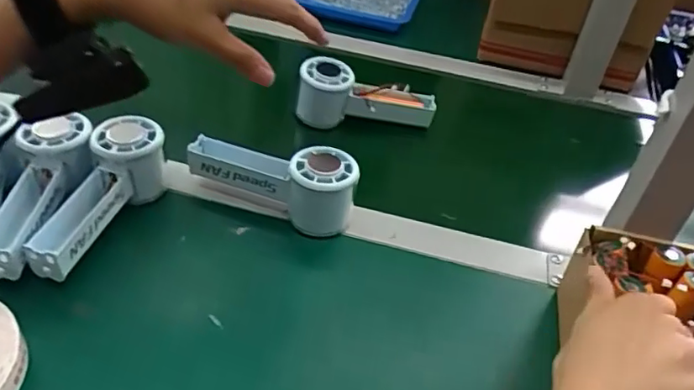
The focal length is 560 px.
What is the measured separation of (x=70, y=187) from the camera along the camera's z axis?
1.510 feet

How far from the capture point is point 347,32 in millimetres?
812

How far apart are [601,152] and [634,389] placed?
0.526m

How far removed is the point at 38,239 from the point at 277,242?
0.180 meters

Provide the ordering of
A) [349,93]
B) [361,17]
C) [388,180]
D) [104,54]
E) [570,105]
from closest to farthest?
[104,54], [349,93], [570,105], [361,17], [388,180]

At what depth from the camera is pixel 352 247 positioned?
0.482m

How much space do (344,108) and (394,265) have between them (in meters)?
0.219

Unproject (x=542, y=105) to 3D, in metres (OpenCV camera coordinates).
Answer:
(0.256, -0.117, 0.734)

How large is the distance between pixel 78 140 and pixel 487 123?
20.71 inches

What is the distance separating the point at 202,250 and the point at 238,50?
182 mm

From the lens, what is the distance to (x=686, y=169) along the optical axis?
0.387 metres

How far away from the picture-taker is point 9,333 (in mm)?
363

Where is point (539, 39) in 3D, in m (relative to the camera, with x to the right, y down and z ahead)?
(0.254, -0.204, 0.737)

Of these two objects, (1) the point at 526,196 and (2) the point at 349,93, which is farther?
(1) the point at 526,196

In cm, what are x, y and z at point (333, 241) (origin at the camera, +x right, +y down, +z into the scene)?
(-1.1, 4.0, 48.3)

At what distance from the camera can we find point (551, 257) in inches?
19.22

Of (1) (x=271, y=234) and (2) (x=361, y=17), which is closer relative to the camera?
(1) (x=271, y=234)

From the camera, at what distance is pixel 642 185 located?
0.403m

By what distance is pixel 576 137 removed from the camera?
2.453 ft

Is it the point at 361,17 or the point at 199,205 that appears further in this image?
the point at 361,17

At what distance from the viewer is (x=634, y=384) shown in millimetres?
287

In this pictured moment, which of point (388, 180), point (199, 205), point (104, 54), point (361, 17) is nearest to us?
point (104, 54)

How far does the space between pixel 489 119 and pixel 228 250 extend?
45.2 centimetres
